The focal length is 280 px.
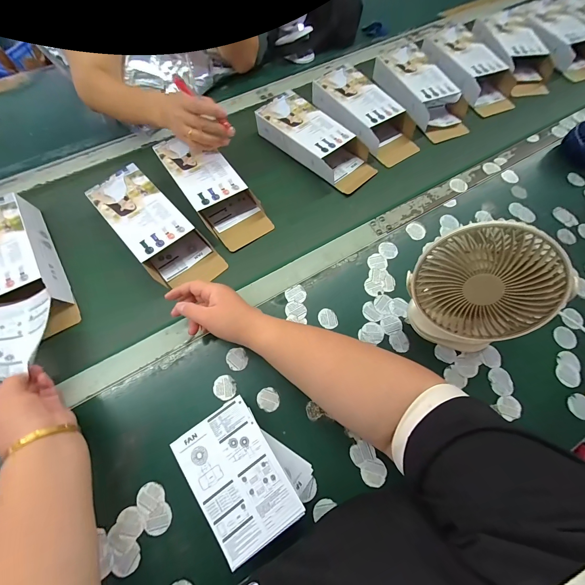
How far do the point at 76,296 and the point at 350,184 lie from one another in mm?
512

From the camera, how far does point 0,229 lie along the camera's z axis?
0.44 meters

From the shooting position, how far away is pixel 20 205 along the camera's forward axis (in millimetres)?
457

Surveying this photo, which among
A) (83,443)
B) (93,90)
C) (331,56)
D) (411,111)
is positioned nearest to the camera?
(83,443)

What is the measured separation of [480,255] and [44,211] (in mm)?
700

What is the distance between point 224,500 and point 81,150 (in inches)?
26.77

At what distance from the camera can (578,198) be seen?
0.51 m

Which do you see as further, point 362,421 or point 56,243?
point 56,243

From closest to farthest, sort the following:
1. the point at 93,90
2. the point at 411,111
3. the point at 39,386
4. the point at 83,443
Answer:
1. the point at 83,443
2. the point at 39,386
3. the point at 93,90
4. the point at 411,111

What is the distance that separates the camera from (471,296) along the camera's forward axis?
35.4cm

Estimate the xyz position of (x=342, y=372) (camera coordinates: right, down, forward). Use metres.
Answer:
(0.062, 0.099, 0.349)

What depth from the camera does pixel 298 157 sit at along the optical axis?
1.780 ft

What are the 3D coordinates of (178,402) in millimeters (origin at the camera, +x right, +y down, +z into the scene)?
(-160, 154, 394)

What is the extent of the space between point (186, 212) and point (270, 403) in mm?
331

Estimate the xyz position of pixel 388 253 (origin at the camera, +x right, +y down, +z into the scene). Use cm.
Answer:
(16.3, -6.7, 47.9)

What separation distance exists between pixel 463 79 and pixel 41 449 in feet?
2.96

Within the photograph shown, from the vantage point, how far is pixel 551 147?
0.54 metres

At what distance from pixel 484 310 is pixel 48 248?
656 millimetres

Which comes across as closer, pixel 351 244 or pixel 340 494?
pixel 340 494

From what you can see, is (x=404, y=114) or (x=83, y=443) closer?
(x=83, y=443)

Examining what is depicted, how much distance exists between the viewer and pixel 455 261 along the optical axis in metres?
0.38

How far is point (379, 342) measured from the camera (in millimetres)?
428

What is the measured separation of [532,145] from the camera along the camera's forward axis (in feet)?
1.77
